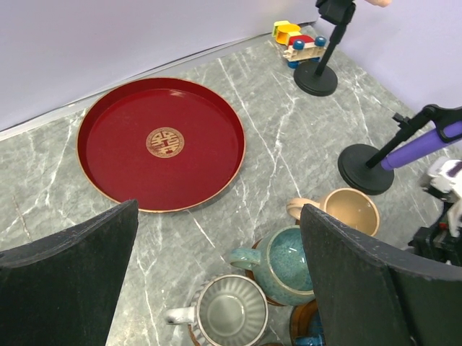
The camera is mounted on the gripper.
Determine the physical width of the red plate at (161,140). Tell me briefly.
30.1 centimeters, roughly.
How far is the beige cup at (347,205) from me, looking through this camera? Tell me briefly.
About 46.5 centimeters.
